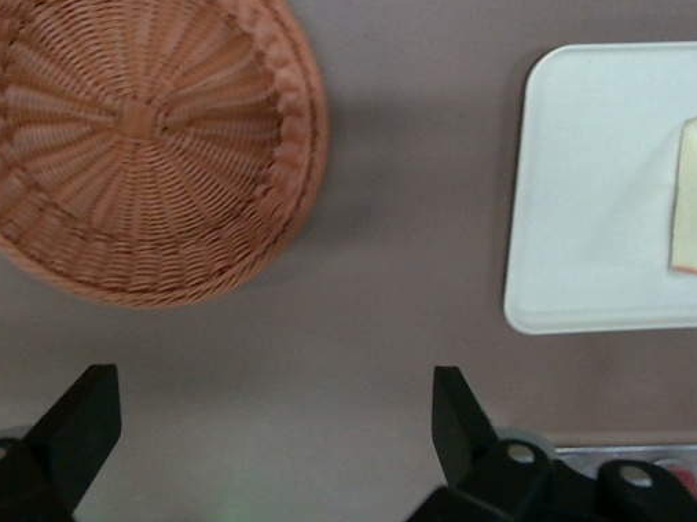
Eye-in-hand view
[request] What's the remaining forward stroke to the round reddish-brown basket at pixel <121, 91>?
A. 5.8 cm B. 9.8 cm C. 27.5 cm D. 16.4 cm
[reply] C. 27.5 cm
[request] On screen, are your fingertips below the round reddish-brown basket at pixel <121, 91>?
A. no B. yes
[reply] B. yes
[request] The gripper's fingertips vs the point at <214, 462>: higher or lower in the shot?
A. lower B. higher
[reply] B. higher
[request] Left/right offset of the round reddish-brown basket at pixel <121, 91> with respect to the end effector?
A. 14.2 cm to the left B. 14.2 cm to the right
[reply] A. 14.2 cm to the left
